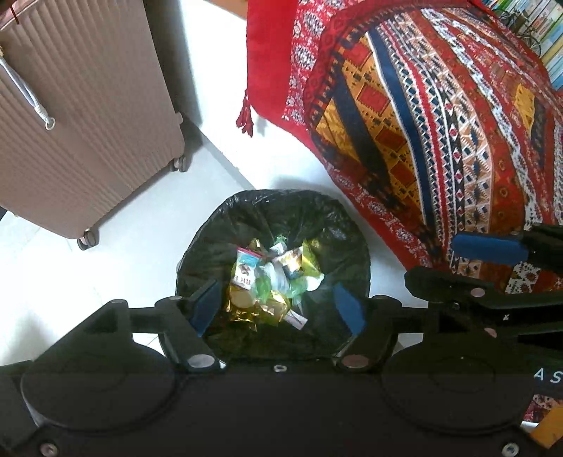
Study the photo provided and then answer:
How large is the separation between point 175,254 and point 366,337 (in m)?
0.746

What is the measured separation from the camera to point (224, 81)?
45.8cm

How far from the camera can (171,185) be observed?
2.590 feet

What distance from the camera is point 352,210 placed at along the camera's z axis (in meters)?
0.414

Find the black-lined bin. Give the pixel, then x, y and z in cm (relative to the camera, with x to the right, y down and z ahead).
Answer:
[210, 239], at (-10.8, 2.9, 40.4)

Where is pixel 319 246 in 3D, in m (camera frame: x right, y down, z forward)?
(0.071, 0.046, 0.468)

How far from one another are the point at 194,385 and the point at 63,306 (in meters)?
0.943

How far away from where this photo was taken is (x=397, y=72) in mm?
169

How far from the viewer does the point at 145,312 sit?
0.081 m

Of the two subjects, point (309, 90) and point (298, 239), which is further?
point (298, 239)

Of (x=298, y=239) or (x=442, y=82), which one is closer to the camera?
(x=442, y=82)

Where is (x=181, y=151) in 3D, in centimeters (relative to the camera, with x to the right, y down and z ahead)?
(-30.3, -21.5, 75.0)

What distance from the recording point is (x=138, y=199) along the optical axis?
762 millimetres

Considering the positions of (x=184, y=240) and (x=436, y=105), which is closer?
(x=436, y=105)

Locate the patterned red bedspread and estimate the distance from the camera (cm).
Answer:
[422,123], 18.7 cm

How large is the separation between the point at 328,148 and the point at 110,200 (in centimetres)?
65.4

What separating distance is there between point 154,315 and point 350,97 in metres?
0.222

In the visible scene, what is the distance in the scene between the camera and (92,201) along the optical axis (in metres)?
0.584

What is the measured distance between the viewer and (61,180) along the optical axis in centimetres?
43.7
